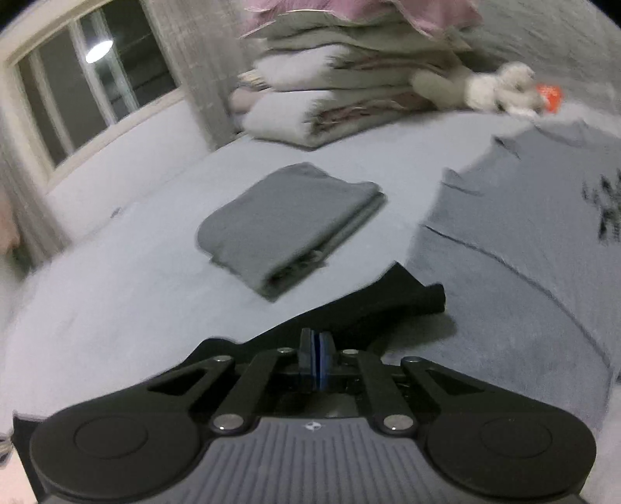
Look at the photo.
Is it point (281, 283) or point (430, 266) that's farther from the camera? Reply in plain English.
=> It's point (281, 283).
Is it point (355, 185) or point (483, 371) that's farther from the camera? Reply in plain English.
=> It's point (355, 185).
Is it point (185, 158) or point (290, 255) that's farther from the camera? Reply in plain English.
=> It's point (185, 158).
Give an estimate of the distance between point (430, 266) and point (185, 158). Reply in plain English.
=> The distance is about 87.6 inches.
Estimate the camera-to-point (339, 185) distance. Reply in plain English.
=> Its depth is about 13.0 inches.
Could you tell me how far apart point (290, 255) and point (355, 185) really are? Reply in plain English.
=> It's about 5.0 inches.
